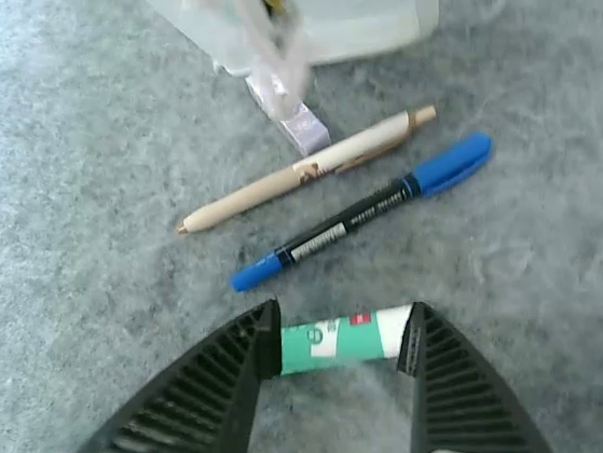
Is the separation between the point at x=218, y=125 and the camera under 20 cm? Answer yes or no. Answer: no
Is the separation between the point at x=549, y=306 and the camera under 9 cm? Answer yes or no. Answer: no
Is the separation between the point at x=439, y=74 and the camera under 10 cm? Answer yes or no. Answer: no
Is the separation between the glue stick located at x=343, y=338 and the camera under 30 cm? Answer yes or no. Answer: yes
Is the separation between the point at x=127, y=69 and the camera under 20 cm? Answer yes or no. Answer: no
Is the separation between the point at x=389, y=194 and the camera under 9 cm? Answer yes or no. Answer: no
